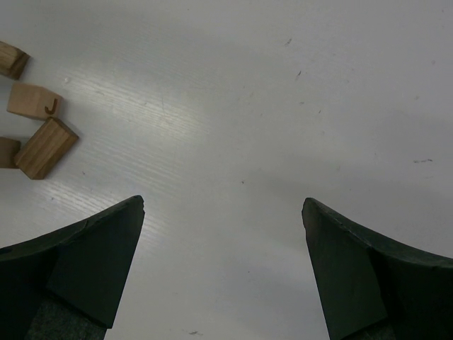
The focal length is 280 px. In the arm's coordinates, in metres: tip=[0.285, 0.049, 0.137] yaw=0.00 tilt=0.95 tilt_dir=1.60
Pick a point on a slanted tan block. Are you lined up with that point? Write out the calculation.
Slanted tan block: at (10, 146)
Spot straight below the gripper: (233, 196)
Offset right in the picture ≈ -0.221 m
Offset up in the picture ≈ 0.048 m
Picture right, in the arm's axes = (cos(yaw), sin(yaw)) = (cos(0.00), sin(0.00)) = (1.000, 0.000)
Picture up, in the arm's axes = (-sin(yaw), cos(yaw)) = (0.000, 1.000)
Move = offset right * picture right + offset up * picture up = -0.221 * (1.000, 0.000) + 0.048 * (0.000, 1.000) = (-0.221, 0.048) m
Target = tip + move = (0.285, 0.049) + (-0.221, 0.048) = (0.064, 0.097) m
Length of the move = sqrt((-0.221)^2 + 0.048^2) = 0.226 m
Lined up (within 0.02 m)? 0.226 >= 0.02, so no
